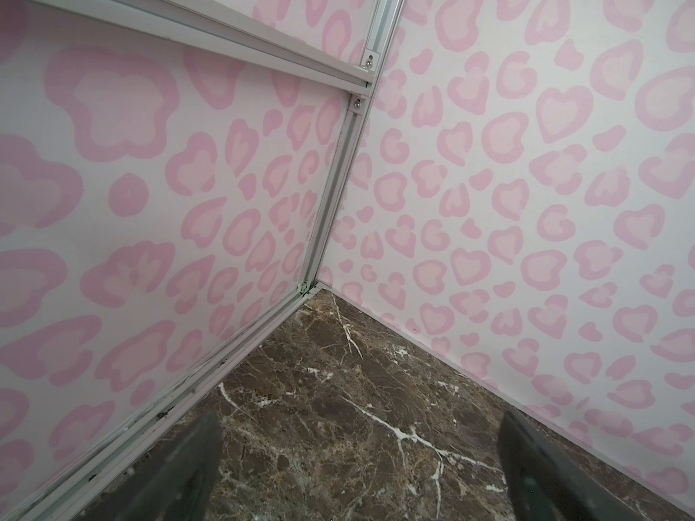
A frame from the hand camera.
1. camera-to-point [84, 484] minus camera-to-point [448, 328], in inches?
roughly -12.1 inches
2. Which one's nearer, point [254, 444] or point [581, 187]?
point [254, 444]
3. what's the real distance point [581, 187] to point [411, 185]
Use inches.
roughly 10.6 inches
